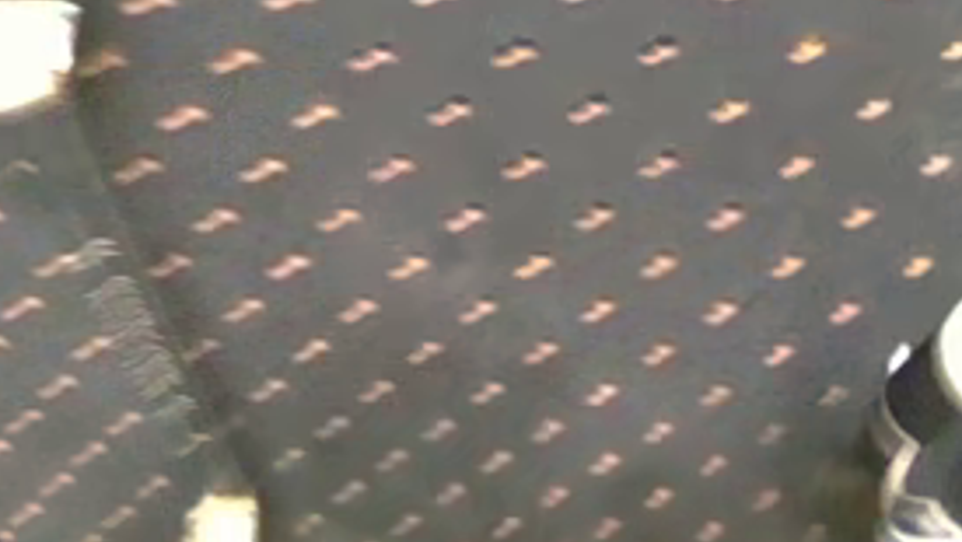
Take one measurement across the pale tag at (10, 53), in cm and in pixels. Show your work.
True span ≈ 1.7 cm
Edge pixels: (10, 1), (10, 113)
Span in pixels = 113 - 1 = 112 px
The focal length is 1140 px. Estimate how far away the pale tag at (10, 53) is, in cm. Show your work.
Depth = focal length × true span / span in pixels = 1140 × 1.7 / 112 = 17.3 cm
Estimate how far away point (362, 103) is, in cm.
21.0
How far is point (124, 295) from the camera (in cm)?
24.6
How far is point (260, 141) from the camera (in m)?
0.22
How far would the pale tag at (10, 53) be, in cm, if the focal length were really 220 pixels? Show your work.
Depth = focal length × true span / span in pixels = 220 × 1.7 / 112 = 3.3 cm
